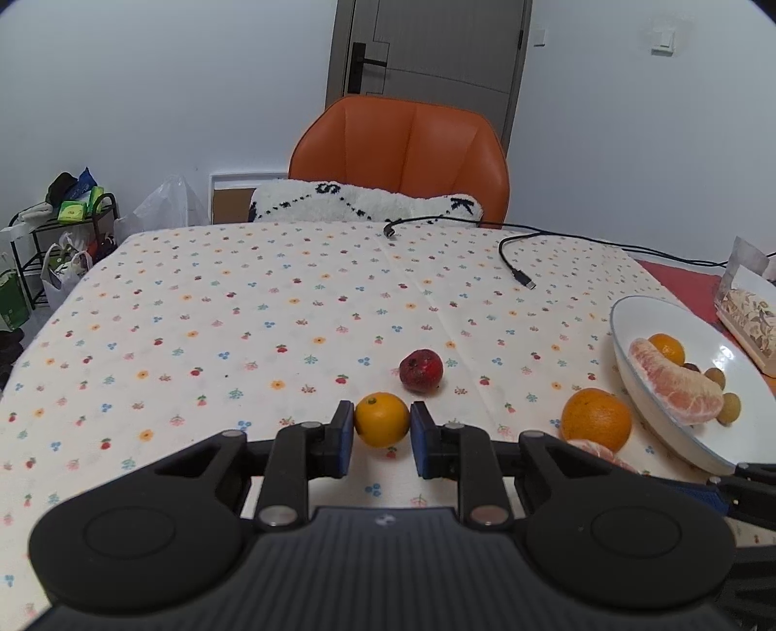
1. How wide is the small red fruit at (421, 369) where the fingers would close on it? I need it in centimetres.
2.5
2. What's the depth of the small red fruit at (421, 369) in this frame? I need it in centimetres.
19.6
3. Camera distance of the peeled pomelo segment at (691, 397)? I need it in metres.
0.172
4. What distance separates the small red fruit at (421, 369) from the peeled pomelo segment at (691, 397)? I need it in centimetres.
18.7
